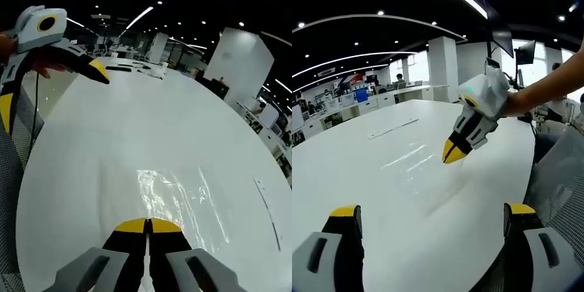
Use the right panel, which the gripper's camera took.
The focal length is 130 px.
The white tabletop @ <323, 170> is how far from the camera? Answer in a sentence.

Seen from the camera, the white tabletop @ <323, 170> lies at a depth of 325 millimetres.

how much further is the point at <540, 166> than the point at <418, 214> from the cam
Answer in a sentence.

Along the depth axis, the point at <540, 166> lies beyond the point at <418, 214> by 40 millimetres.

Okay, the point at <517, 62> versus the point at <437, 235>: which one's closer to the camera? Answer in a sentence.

Looking at the point at <517, 62> and the point at <437, 235>, the camera sits closer to the point at <437, 235>.

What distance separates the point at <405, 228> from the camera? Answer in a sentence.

Along the camera's viewing axis, the point at <405, 228> is 190 millimetres out.

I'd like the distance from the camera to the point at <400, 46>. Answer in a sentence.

Measured from the camera, the point at <400, 46> is 4055 millimetres away.

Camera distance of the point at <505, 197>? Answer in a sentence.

The depth of the point at <505, 197> is 234 millimetres.

